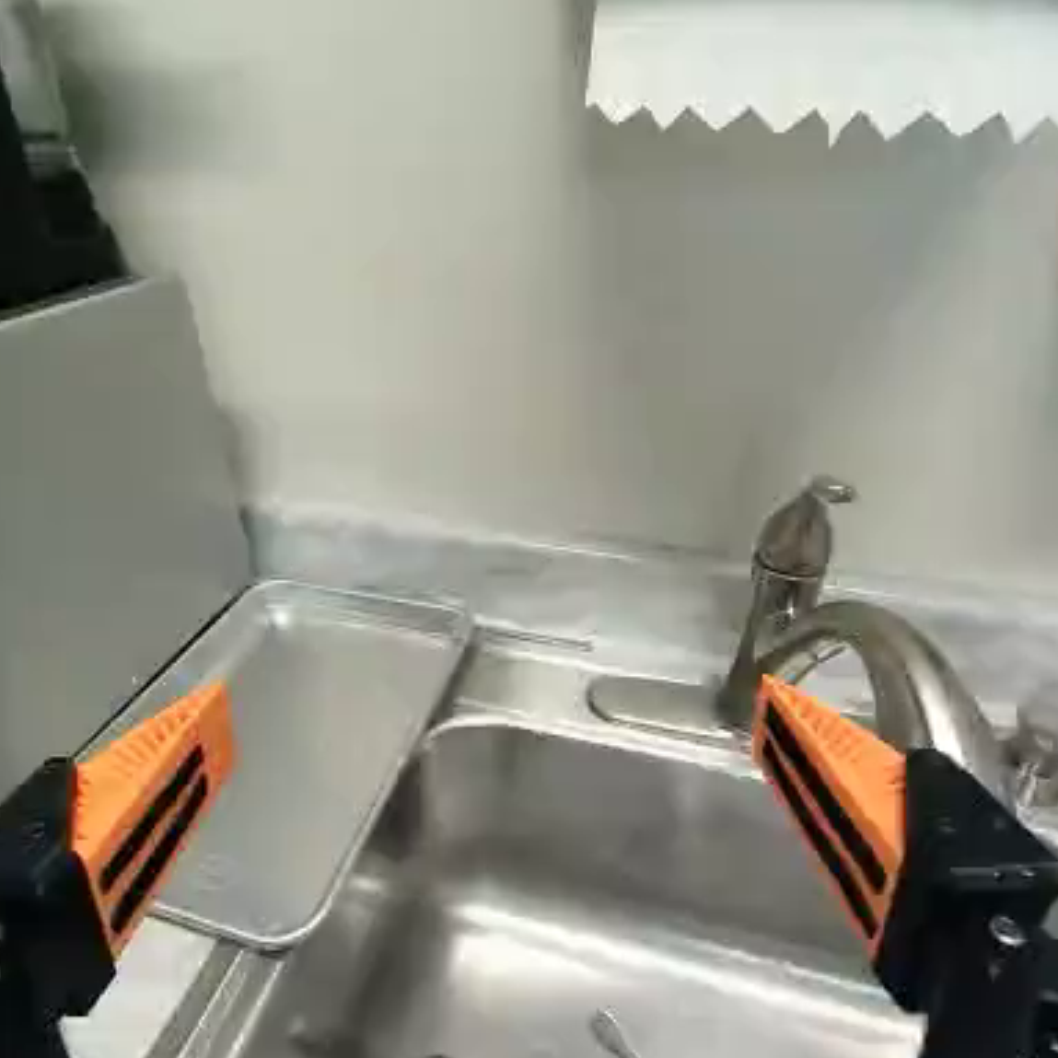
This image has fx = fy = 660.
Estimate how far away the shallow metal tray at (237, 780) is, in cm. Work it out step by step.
True size ≈ 31.8 cm
Edges: (163, 916), (340, 591)
Size in pixels = sqrt((340 - 163)^2 + (916 - 591)^2) = 370 px
Distance from the camera = focal length * true size / size in pixels = 660 * 31.8 / 370 = 56.7 cm
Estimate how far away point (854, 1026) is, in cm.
52.4
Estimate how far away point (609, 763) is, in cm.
53.5
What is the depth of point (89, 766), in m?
0.14
